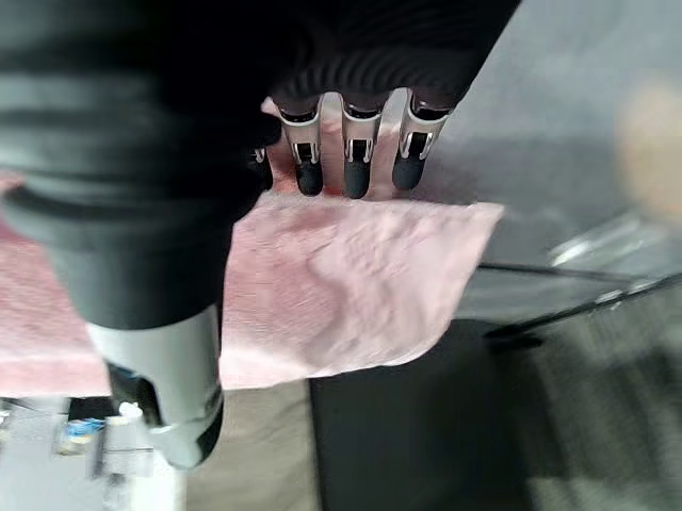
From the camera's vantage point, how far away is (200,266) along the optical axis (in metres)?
0.06

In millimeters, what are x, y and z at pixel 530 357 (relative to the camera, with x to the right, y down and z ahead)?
(503, 212, 818)

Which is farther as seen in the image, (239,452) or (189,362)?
(239,452)

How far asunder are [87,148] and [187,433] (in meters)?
0.07

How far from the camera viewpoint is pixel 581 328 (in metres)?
0.73

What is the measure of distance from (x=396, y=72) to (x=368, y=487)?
451 millimetres

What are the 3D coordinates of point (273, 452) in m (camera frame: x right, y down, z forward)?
(-0.056, 0.202, 0.371)

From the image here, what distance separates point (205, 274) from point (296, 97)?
51mm

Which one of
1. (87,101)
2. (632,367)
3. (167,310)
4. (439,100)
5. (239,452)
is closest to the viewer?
(87,101)

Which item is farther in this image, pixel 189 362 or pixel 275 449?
pixel 275 449

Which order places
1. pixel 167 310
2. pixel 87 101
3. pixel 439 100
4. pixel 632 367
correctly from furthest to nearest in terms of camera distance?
1. pixel 632 367
2. pixel 439 100
3. pixel 167 310
4. pixel 87 101

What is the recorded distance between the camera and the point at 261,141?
65mm

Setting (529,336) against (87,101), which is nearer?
(87,101)

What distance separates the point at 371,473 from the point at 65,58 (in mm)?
475

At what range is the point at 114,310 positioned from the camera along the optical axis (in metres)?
0.06

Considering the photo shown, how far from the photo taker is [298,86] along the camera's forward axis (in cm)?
7.9

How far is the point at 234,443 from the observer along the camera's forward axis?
359mm

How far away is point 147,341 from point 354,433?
414mm

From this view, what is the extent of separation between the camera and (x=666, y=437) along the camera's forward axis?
592 millimetres

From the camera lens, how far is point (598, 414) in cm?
68.6

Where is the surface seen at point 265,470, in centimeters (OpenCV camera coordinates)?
(-6.2, 21.5, 36.1)

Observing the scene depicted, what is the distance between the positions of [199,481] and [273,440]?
0.267 feet

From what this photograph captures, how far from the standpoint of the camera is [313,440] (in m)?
0.40
